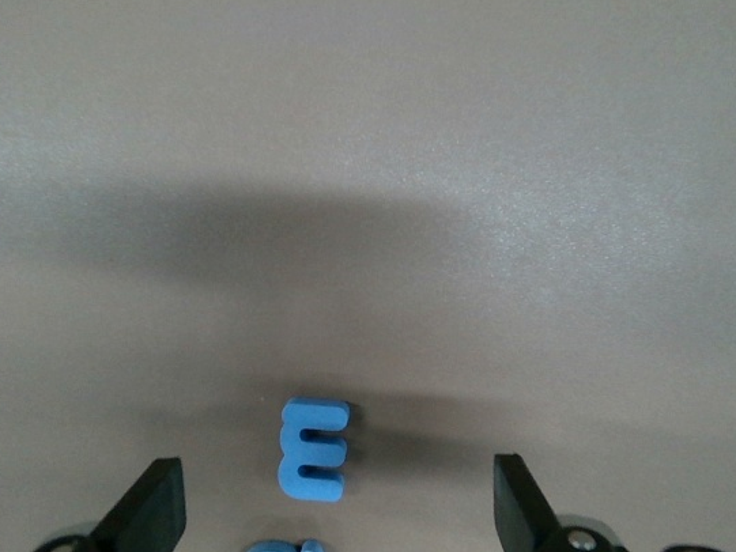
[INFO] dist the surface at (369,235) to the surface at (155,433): 11.1 cm
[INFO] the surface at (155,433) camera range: 20.2 cm
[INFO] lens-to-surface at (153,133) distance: 19.1 cm
